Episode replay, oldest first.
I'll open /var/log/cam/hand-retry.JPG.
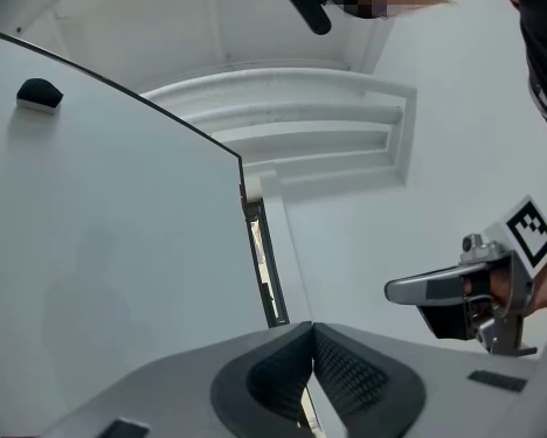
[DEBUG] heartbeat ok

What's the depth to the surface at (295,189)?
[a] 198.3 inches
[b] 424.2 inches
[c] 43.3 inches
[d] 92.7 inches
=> c
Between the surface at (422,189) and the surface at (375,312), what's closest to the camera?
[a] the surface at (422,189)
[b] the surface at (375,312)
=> b
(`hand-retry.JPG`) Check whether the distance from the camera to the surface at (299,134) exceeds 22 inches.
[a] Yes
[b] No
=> a
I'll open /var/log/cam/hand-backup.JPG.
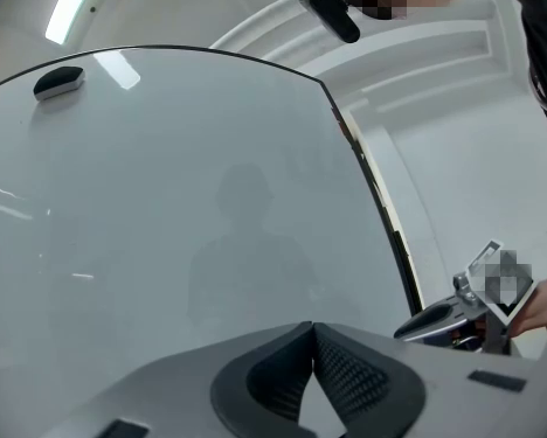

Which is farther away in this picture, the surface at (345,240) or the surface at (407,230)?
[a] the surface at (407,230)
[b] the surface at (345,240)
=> a
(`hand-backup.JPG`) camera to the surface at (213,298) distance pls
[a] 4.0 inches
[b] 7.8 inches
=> b
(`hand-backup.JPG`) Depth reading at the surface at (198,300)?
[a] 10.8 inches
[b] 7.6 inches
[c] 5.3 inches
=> b
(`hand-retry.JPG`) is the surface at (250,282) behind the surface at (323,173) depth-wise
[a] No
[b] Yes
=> a
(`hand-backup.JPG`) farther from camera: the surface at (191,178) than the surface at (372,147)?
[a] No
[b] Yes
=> a
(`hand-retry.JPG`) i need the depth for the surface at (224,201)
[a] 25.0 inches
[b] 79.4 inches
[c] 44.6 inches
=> a
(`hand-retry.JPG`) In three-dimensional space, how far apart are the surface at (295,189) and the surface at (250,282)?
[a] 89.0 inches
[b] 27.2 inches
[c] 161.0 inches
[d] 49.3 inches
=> b
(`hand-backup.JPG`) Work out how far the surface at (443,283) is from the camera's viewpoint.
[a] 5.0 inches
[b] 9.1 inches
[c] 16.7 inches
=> c
